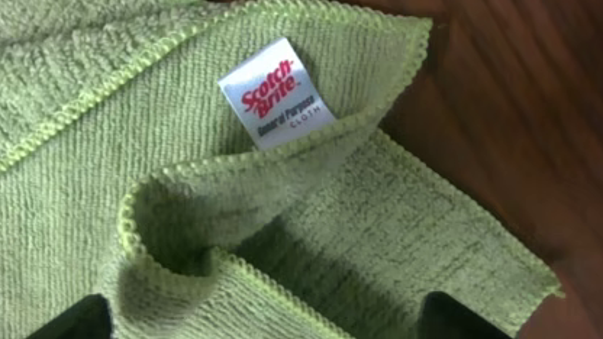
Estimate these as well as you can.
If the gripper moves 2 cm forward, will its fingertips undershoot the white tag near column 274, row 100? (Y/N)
Y.
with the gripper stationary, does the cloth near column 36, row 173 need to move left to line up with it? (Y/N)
N.
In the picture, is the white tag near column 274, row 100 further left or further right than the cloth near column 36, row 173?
right
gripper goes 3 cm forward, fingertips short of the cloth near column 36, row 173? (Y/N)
Y.
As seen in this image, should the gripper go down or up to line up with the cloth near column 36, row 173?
up
